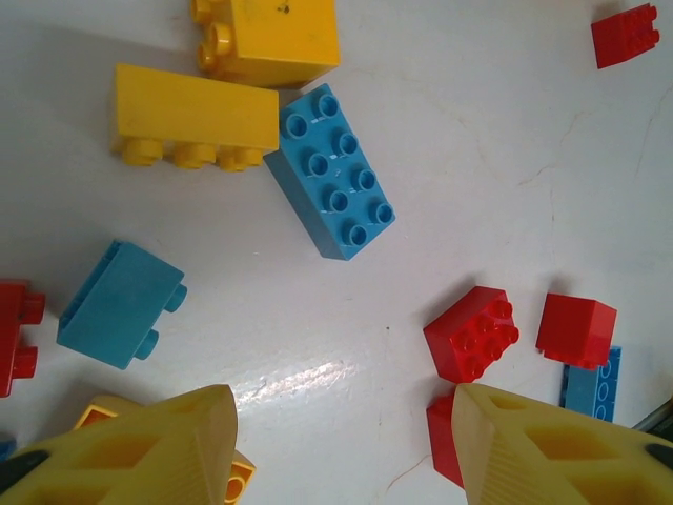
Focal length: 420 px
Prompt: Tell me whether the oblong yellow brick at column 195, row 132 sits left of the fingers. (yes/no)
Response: yes

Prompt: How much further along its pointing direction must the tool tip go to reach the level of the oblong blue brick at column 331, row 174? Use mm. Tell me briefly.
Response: Estimated 90 mm.

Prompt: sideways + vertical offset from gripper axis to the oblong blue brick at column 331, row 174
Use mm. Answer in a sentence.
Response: Move 4 mm left and 29 mm up to align with the oblong blue brick at column 331, row 174.

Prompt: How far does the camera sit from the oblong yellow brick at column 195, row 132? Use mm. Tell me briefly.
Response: Approximately 122 mm.

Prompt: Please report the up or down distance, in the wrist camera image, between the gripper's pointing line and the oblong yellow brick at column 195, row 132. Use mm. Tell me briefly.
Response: Offset is 51 mm up.

